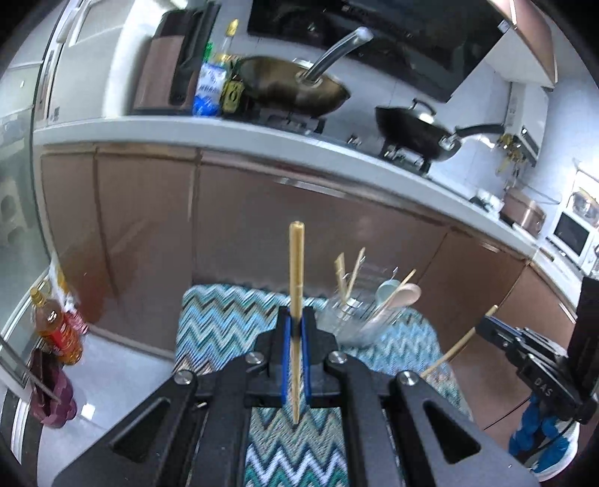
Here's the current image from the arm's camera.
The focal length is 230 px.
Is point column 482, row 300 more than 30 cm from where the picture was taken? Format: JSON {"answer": true}
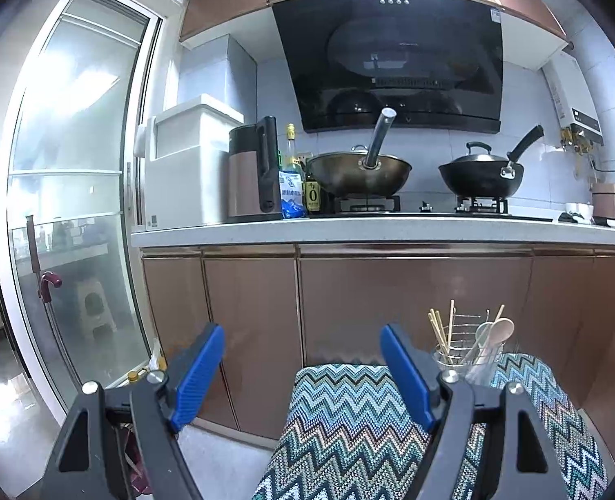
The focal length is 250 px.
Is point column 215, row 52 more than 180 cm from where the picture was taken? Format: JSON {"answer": false}
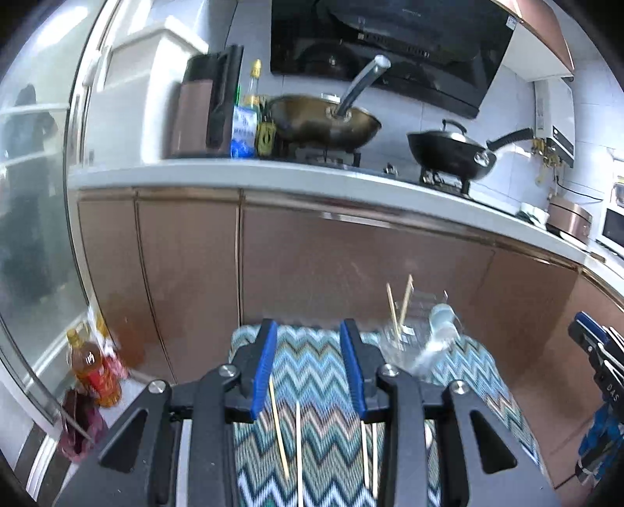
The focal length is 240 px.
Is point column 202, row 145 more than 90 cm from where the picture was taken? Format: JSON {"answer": false}
